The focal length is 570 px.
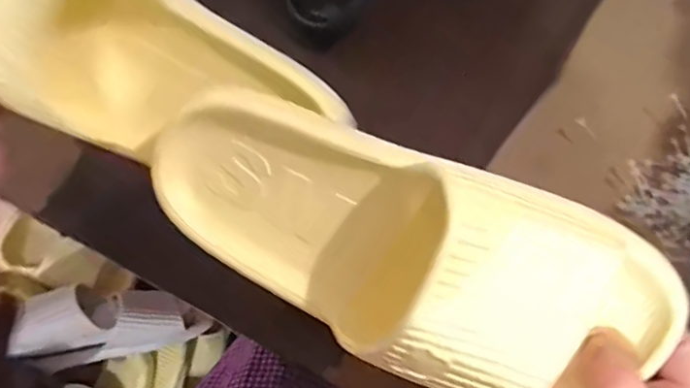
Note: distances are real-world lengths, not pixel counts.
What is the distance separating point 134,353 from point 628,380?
2.450 ft

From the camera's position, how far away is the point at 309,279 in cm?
28.4

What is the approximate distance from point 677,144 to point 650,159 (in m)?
0.024

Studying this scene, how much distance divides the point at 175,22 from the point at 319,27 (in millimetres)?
166

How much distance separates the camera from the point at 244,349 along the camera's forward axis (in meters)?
0.627

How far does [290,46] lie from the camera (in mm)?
475

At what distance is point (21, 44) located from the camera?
0.308 metres

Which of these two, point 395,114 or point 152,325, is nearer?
point 395,114

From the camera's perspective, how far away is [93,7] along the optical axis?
30.0 centimetres

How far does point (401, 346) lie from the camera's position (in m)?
0.230

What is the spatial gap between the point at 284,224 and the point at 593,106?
268 mm

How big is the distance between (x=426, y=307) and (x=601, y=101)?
0.937ft

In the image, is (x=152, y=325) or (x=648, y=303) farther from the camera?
(x=152, y=325)

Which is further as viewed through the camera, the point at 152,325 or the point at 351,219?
the point at 152,325

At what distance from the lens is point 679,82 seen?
0.423m

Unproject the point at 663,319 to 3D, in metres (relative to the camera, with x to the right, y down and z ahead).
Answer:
(0.142, 0.056, 0.246)

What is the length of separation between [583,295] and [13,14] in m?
0.299

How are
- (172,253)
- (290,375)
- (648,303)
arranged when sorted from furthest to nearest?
(290,375) > (172,253) > (648,303)

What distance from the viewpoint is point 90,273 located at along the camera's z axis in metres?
0.903

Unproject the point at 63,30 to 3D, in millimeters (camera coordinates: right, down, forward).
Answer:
(-145, -85, 309)

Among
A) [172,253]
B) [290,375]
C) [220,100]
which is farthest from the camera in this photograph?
[290,375]

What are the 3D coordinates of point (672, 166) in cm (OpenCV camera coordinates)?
(23.3, -2.0, 39.5)

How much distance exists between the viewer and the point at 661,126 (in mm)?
411
